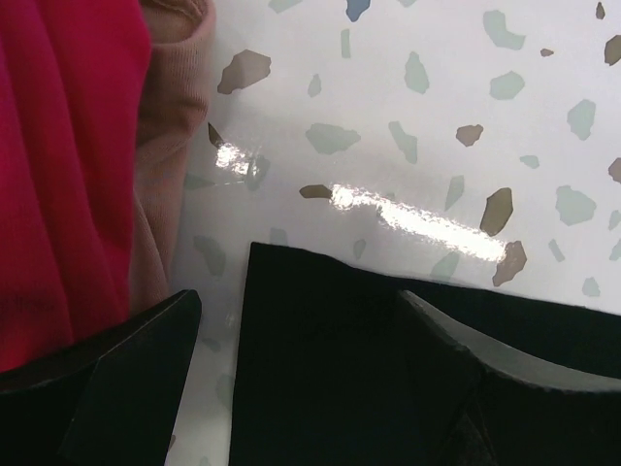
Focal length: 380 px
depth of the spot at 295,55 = 14.3 centimetres
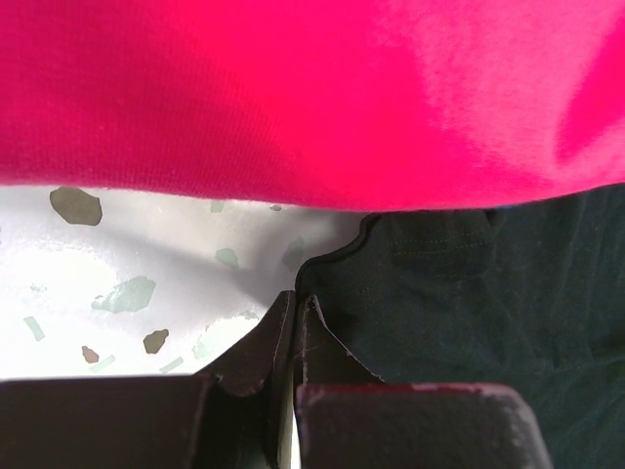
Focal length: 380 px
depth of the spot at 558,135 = 8.5 centimetres
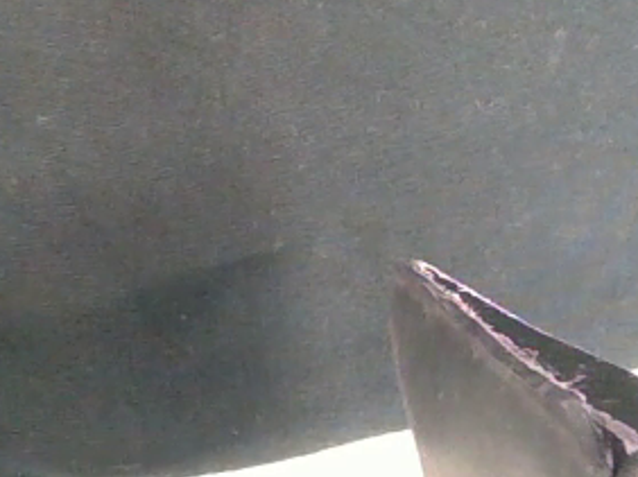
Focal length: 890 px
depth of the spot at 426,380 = 13.6 centimetres
